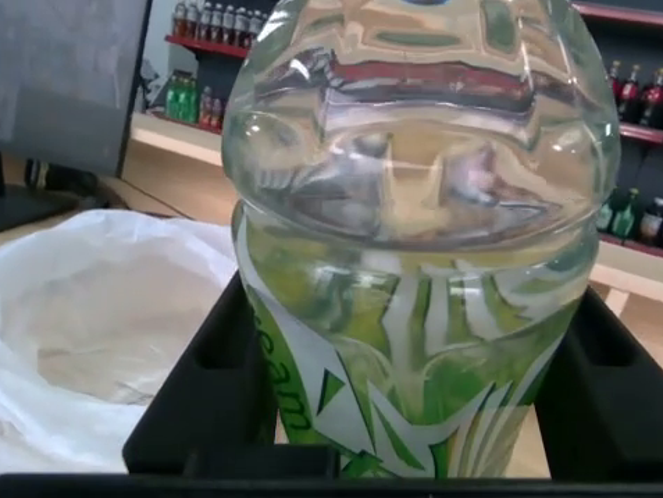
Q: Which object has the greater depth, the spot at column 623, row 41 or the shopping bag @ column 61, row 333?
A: the spot at column 623, row 41
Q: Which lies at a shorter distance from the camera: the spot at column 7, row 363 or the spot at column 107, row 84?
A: the spot at column 7, row 363
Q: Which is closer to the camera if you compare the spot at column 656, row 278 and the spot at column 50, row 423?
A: the spot at column 50, row 423
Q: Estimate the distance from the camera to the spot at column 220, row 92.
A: 2313 mm
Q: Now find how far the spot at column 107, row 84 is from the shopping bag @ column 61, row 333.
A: 404 mm
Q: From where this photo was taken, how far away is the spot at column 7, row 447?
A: 311 mm
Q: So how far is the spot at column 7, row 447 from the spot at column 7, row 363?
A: 80 mm
